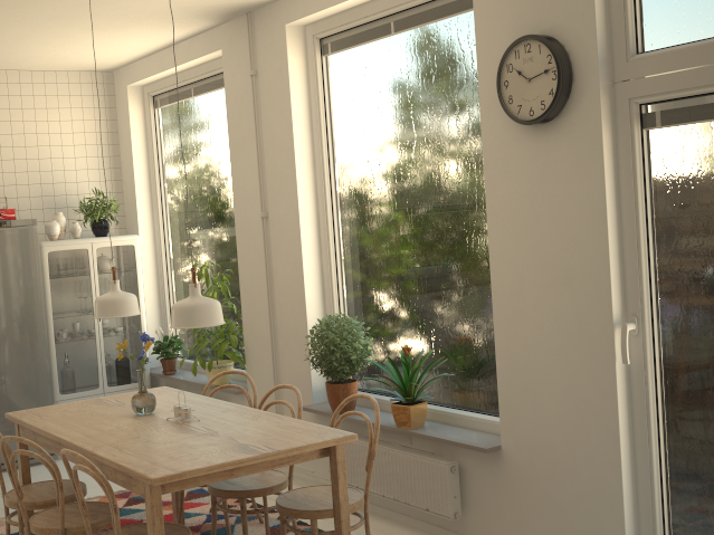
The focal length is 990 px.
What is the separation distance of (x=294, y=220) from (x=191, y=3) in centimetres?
138

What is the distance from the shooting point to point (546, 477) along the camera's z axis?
14.4 ft

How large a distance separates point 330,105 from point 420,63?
2.72ft

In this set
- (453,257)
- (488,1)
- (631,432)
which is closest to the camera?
(631,432)

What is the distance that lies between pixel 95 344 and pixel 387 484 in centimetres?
300

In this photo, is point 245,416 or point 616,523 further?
point 245,416

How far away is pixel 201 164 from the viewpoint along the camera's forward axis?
7.08 meters

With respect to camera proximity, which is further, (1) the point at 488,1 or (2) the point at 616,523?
(1) the point at 488,1

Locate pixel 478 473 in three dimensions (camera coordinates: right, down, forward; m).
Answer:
(0.57, 0.97, 4.73)

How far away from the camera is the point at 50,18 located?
5670 millimetres

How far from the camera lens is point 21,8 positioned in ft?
17.6

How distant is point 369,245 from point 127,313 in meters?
1.50

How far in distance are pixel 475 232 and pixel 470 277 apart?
0.74ft

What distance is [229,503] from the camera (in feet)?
18.7

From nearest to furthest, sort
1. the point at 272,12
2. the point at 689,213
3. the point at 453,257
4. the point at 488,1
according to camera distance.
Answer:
the point at 689,213
the point at 488,1
the point at 453,257
the point at 272,12

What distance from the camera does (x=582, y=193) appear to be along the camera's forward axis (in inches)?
160

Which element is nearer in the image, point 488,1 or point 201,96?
point 488,1

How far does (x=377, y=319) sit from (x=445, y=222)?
811 millimetres

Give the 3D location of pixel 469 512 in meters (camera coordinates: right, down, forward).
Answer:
(0.54, 1.17, 4.80)

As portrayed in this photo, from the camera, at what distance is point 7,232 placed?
677cm

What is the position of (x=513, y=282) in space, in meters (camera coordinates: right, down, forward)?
(0.69, 0.06, 4.43)

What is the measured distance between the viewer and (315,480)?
5.83 meters

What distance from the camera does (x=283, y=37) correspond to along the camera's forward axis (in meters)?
5.74
